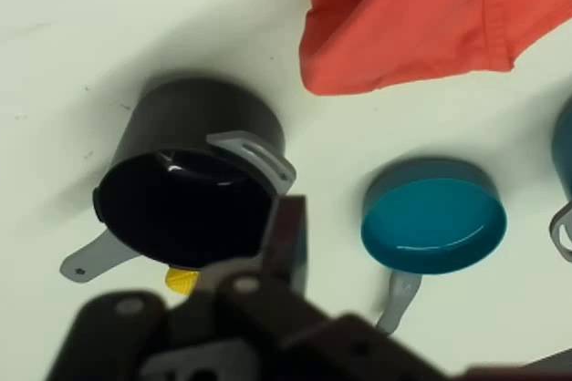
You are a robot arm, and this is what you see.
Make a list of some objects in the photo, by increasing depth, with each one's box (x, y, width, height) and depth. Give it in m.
1. black pot: [60, 78, 236, 205], 0.478 m
2. blue bowl: [360, 159, 147, 115], 0.552 m

